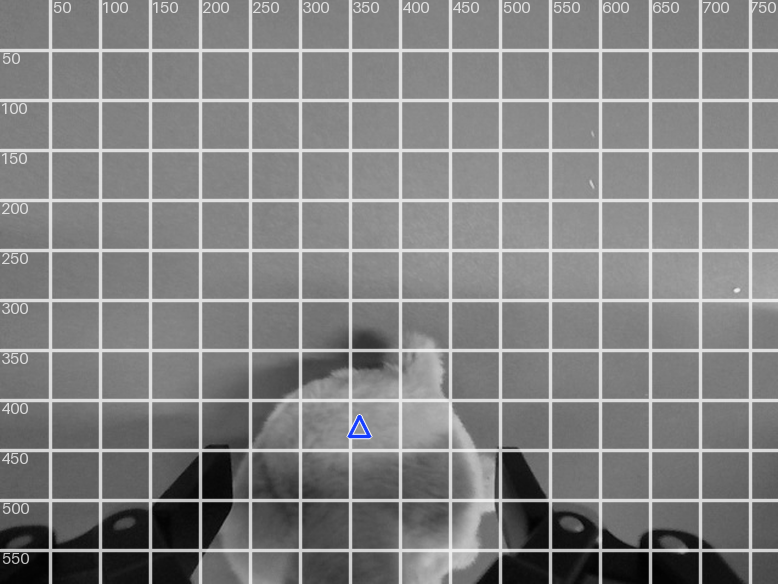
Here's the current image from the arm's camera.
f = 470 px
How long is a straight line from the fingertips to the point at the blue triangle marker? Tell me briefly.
Looks like 2.6 centimeters.

